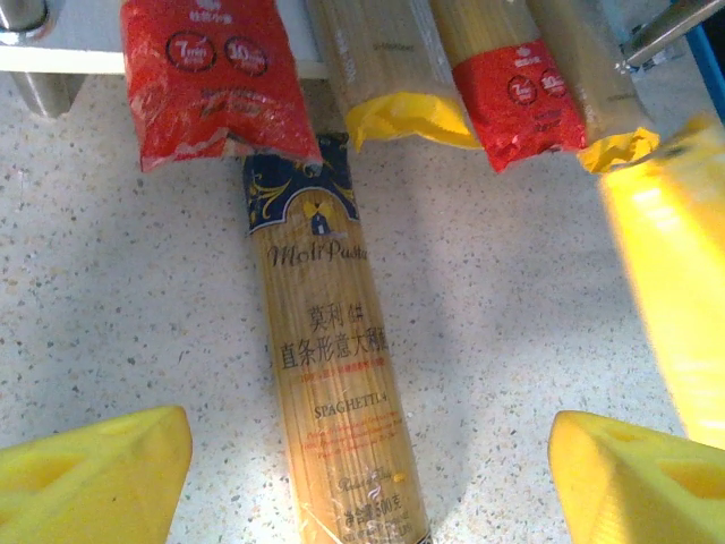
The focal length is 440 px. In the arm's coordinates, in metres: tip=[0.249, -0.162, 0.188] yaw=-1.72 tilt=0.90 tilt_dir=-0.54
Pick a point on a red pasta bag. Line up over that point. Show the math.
Red pasta bag: at (215, 91)
Going straight down, the gripper lands at: (233, 426)
Error right in the picture ≈ -0.037 m
Error up in the picture ≈ 0.139 m
Picture right, in the arm's axes = (cos(yaw), sin(yaw)) = (cos(-1.72), sin(-1.72)) = (-0.149, -0.989)
Picture up, in the arm's axes = (-sin(yaw), cos(yaw)) = (0.989, -0.149)
Move = error right · picture right + error up · picture up = -0.037 · (-0.149, -0.989) + 0.139 · (0.989, -0.149) = (0.143, 0.016) m
New position = tip + move = (0.249, -0.162) + (0.143, 0.016) = (0.392, -0.146) m
Distance to move = √(0.143² + 0.016²) = 0.144 m
Lined up before moving (within 0.02 m)? 0.144 ≥ 0.02, so no
